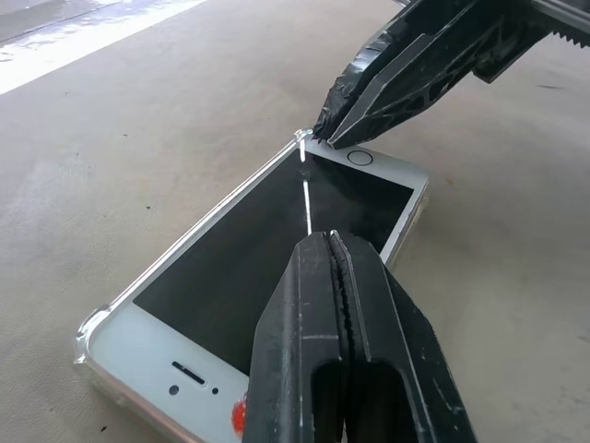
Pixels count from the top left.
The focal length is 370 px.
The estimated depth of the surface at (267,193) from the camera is 5 in.
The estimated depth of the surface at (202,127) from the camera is 7 in.
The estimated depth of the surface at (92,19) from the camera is 9 in.
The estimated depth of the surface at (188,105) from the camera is 7 in.
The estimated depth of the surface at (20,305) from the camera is 4 in.
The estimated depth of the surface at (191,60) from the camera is 8 in.
